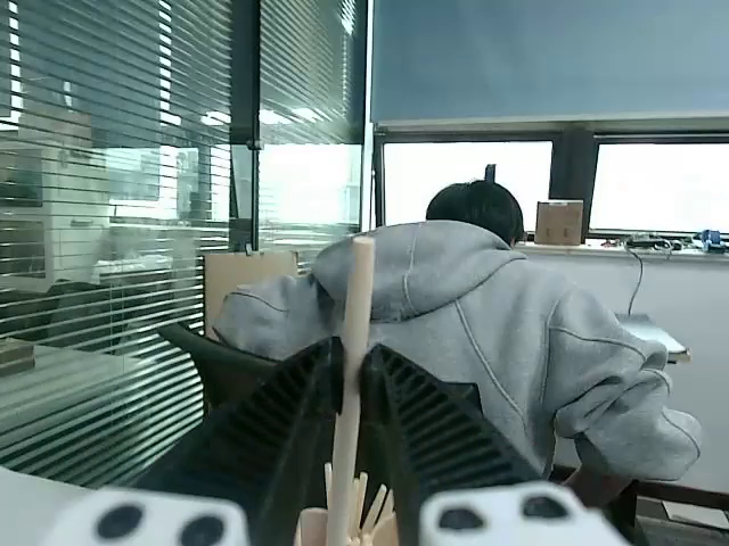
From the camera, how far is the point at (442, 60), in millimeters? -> 2332
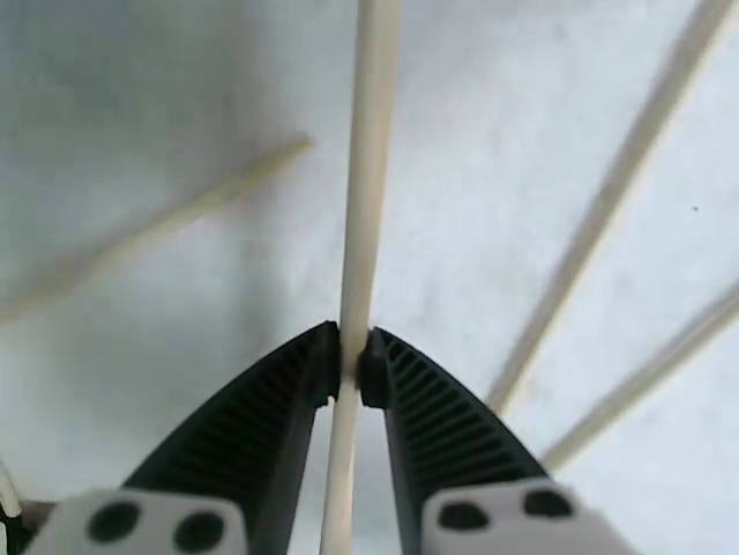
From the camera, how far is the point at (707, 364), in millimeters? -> 179
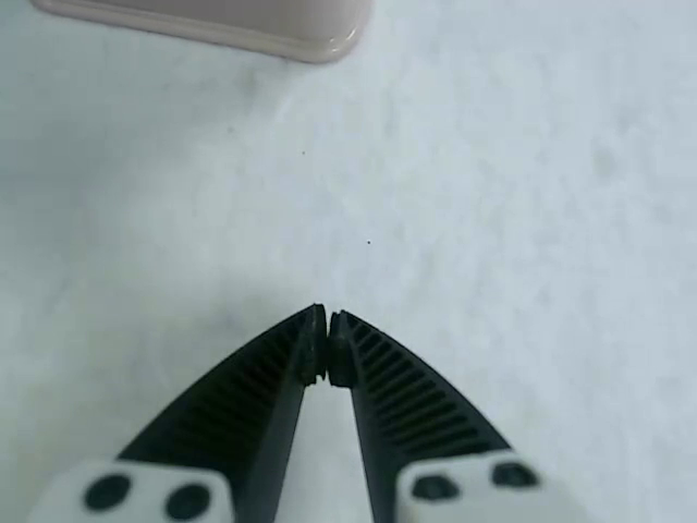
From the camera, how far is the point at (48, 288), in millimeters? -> 164
